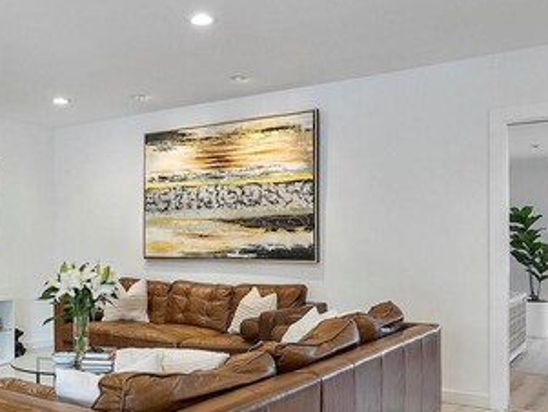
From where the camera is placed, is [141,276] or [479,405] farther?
[141,276]

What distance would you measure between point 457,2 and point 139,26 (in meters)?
1.92

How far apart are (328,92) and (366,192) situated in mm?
961

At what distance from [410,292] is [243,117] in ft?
7.32

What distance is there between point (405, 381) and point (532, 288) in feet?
21.5

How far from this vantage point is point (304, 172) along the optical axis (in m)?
5.46

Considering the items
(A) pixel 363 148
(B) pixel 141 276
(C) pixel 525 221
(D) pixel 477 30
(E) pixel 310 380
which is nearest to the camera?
(E) pixel 310 380

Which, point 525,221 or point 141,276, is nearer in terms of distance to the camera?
point 141,276

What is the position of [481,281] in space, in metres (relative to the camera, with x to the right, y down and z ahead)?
(1.53, 0.58, 4.80)

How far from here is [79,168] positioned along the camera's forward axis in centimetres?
693

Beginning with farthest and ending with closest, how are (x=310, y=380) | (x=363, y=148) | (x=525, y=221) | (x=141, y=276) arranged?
(x=525, y=221) → (x=141, y=276) → (x=363, y=148) → (x=310, y=380)

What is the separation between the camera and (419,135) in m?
5.10

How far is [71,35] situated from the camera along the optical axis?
13.0 feet

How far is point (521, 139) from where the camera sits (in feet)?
24.4

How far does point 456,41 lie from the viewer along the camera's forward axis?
4502 millimetres

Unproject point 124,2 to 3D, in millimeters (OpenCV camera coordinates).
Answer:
(-878, -1180, 3490)

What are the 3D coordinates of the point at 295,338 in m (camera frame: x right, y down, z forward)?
(0.13, 0.86, 3.91)

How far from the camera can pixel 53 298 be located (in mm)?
3719

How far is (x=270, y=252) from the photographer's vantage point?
18.4 ft

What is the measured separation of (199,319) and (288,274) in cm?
93

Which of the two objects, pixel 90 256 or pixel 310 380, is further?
pixel 90 256

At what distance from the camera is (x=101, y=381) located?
6.00 feet

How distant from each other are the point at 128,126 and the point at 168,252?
1.53m
